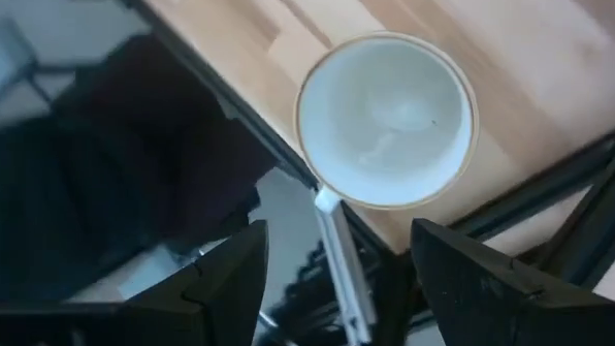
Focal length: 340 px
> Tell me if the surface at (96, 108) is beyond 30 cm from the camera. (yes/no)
Yes
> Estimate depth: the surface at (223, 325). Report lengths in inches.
2.6 in or so.
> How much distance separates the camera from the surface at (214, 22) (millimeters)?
320 mm, roughly.
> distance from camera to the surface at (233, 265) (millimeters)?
Looks like 73 mm.
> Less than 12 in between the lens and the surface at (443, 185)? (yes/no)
Yes
